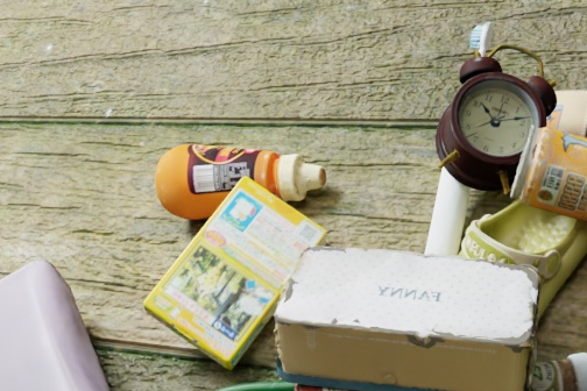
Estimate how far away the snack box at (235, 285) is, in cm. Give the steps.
Edges: (286, 202), (187, 340)
Real size ~ 14.0 cm
Size in pixels = sqrt((286 - 187)**2 + (340 - 202)**2) = 170 px
Focal length ~ 1070 px
Distance = focal length * real size / size in pixels = 1070 * 14.0 / 170 = 88.1 cm
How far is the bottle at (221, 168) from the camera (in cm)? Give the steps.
Edges: (154, 182), (325, 182)
Real size ~ 15.1 cm
Size in pixels = 325 - 154 = 171 px
Distance = focal length * real size / size in pixels = 1070 * 15.1 / 171 = 94.5 cm
